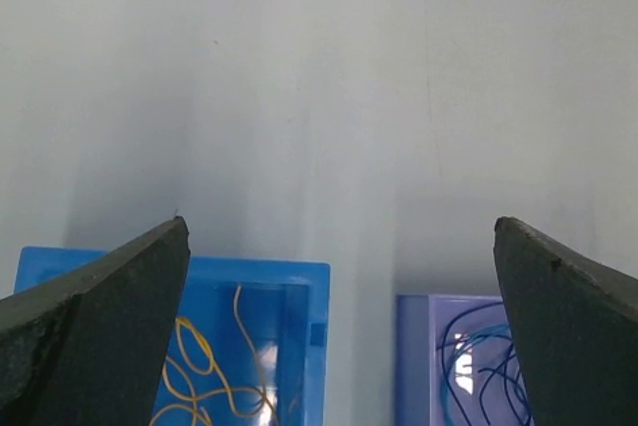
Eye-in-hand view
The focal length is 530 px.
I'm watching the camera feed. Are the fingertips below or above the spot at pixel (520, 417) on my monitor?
Above
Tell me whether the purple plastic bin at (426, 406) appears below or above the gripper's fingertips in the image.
Below
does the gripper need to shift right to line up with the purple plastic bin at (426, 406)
Yes
